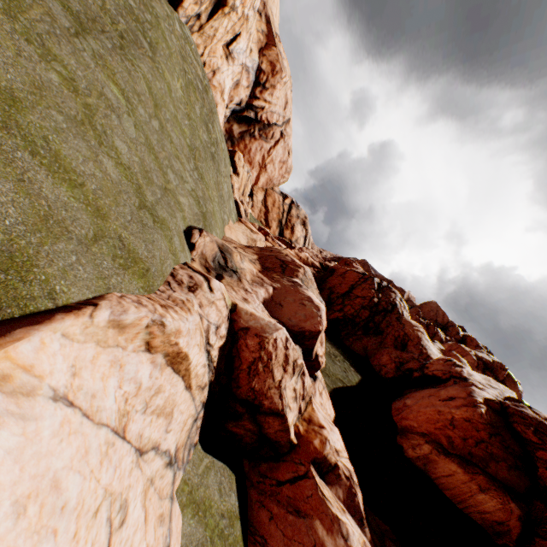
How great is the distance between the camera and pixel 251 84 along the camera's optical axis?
42.2 metres

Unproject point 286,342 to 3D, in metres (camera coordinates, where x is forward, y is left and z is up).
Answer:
(13.04, -0.63, -3.28)

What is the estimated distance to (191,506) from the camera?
8805 millimetres

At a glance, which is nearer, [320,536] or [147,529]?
[147,529]

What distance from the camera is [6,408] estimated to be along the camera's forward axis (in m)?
3.79

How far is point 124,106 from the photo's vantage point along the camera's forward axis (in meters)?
11.7

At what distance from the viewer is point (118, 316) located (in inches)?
265

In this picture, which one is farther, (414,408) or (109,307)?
(414,408)

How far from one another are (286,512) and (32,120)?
15.6 m

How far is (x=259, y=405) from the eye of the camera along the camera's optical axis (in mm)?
11758

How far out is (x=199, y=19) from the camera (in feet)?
82.6

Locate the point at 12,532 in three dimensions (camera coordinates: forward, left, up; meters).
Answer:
(3.34, 3.19, -3.16)

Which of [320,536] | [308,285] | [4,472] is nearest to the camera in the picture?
[4,472]

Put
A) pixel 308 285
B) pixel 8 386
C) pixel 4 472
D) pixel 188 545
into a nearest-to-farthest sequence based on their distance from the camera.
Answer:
pixel 4 472 → pixel 8 386 → pixel 188 545 → pixel 308 285

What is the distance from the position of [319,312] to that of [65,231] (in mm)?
12555

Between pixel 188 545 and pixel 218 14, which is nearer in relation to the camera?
pixel 188 545

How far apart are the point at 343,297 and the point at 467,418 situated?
20.2 m

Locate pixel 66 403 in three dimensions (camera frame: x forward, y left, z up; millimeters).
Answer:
(4762, 3608, -2269)

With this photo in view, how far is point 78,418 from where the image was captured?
4902 millimetres

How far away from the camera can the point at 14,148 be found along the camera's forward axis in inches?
249

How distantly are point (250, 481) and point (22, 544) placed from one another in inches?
400

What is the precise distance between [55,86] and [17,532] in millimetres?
10887

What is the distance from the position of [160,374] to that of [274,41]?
51.3 meters
